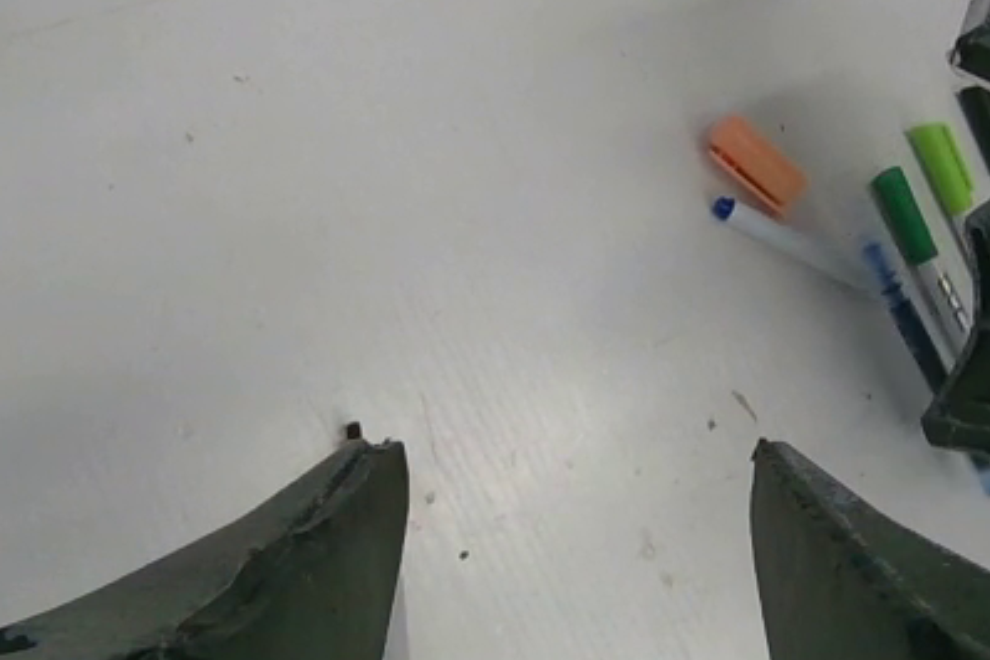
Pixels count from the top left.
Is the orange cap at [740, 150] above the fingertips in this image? yes
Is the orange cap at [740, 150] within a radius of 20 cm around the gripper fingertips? no
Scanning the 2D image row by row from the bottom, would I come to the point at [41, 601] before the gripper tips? yes
